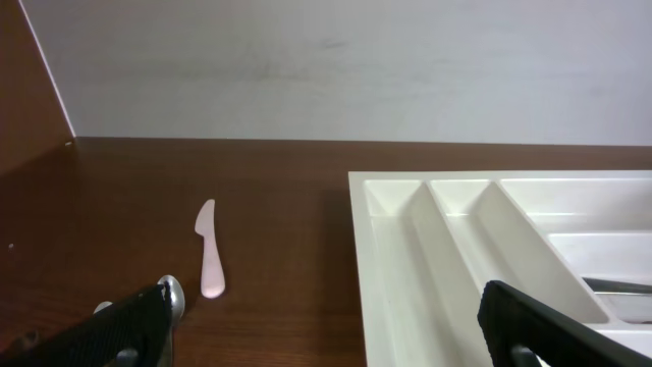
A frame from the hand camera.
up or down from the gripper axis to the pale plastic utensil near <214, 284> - Down.
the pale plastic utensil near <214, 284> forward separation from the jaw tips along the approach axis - 16.4 centimeters.
